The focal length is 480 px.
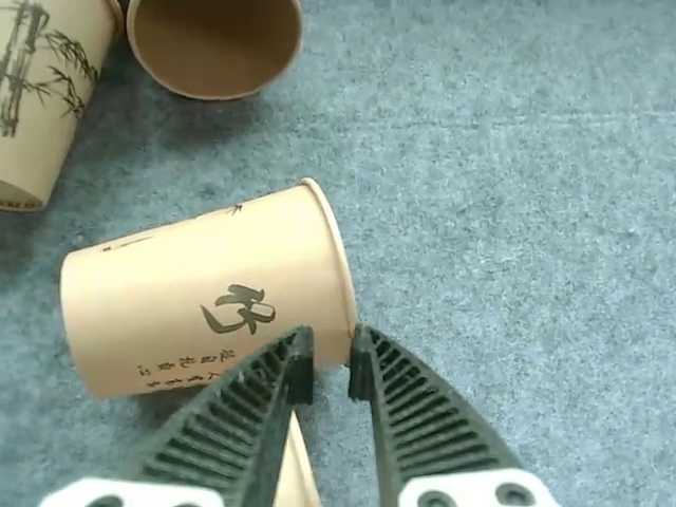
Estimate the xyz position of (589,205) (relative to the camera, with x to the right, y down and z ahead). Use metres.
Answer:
(0.145, -0.025, 0.273)

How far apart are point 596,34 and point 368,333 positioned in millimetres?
304

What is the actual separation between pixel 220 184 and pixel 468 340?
139 mm

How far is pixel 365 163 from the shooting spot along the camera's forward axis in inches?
9.83

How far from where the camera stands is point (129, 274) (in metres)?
0.153

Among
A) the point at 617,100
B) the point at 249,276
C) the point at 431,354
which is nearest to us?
the point at 249,276

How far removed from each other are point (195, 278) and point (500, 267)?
159mm

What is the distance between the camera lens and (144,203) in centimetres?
21.4

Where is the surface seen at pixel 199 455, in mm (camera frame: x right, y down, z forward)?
(-24, 36, 84)

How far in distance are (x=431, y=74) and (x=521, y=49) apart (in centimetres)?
7.0

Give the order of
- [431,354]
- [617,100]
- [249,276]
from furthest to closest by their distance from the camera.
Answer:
1. [617,100]
2. [431,354]
3. [249,276]

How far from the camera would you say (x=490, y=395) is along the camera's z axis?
223mm

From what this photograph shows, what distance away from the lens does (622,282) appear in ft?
0.860

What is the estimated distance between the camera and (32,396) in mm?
181

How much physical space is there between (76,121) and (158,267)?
3.07 inches

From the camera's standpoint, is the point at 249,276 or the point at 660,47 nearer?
the point at 249,276

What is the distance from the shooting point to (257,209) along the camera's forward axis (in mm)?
164

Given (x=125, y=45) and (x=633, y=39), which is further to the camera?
(x=633, y=39)

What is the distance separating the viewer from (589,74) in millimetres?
308

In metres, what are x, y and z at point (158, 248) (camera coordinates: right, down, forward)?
(-0.058, 0.000, 0.158)

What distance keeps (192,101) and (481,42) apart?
17.8cm

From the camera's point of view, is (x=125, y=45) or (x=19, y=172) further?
(x=125, y=45)

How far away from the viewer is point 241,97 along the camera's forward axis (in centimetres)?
24.3
